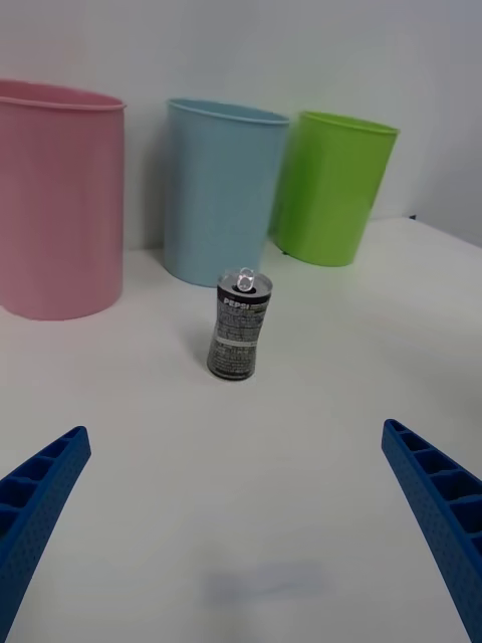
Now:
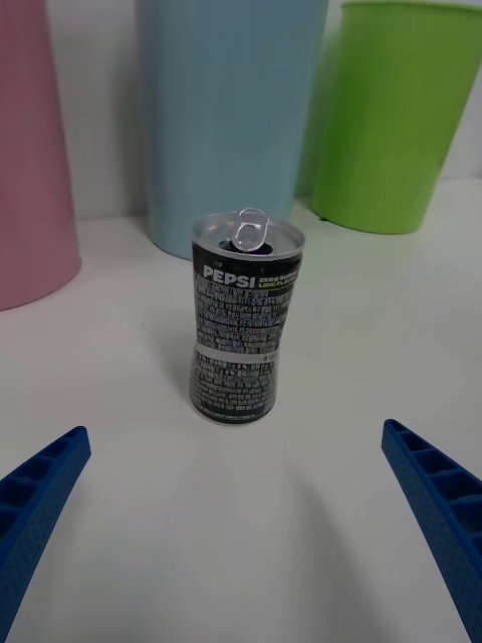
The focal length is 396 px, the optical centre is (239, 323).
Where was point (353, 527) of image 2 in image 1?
[293, 424]
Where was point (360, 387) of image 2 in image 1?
[302, 363]
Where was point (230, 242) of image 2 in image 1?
[236, 286]
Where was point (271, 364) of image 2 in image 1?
[254, 347]
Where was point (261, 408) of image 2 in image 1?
[248, 372]
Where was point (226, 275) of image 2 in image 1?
[235, 303]
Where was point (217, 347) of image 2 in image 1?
[228, 338]
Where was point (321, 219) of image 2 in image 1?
[283, 253]
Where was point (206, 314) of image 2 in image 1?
[223, 321]
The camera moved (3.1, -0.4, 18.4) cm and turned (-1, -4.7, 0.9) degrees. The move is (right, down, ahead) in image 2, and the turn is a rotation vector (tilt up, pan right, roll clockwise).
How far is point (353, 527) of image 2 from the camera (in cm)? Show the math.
In image 1: (293, 424)
Lens distortion: small
With the camera's turn undone = (293, 424) rotated by (1, 4.7, -0.9) degrees = (328, 417)
Disparity in y = 417 - 527 = -110 px
Pixels from centre = 417 - 323 = 94 px
Depth = (focal length × move down - pixels from centre × move ahead) / disparity = (396 × (-0.4) - 94 × 18.4) / (-110) = (-158.4 - 1729.6) / (-110) = -1888 / (-110) = 17.2 cm
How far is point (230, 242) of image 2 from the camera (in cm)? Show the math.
In image 1: (236, 286)
Lens distortion: small
With the camera's turn undone = (236, 286) rotated by (1, 4.7, -0.9) degrees = (268, 279)
Disparity in x = 268 - 230 = 38 px
Pixels from centre = 268 - 239 = 29 px
Depth = (focal length × move right - pixels from centre × move ahead) / disparity = (396 × 3.1 - 29 × 18.4) / 38 = (1227.6 - 533.6) / 38 = 694 / 38 = 18.3 cm
